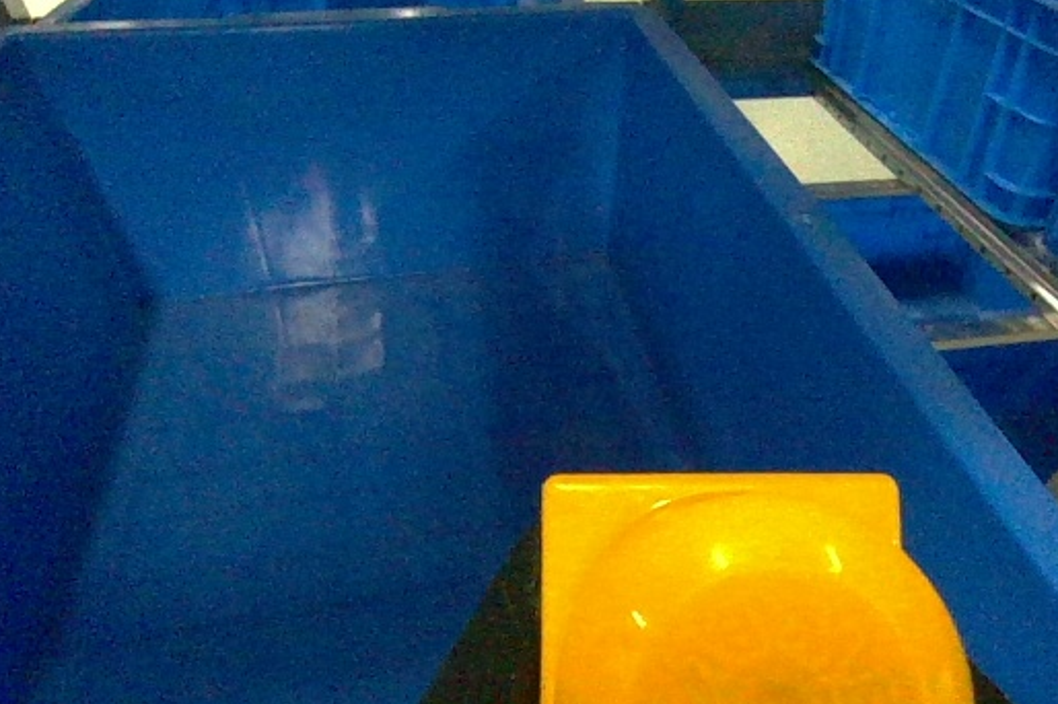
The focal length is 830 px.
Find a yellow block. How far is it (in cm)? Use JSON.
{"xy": [752, 667], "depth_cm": 6.3}
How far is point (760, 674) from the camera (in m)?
0.063
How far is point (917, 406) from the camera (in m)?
0.237
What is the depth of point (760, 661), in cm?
6.3
